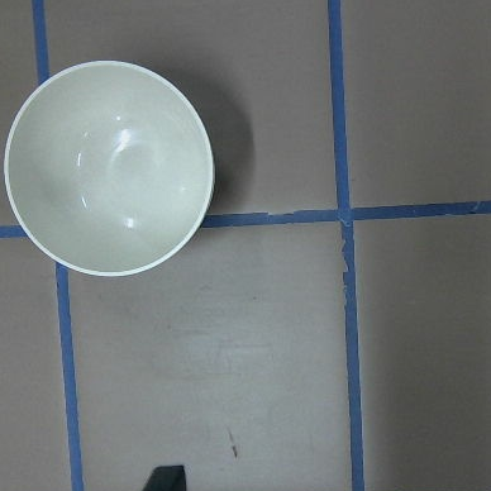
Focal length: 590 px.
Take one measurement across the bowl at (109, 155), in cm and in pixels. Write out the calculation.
Actual size ≈ 15.3 cm
Edges: (108, 61), (108, 275)
Apparent size = 275 − 61 = 214 px
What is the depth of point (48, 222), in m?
0.44
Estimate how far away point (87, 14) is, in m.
0.47
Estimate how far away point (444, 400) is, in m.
0.48
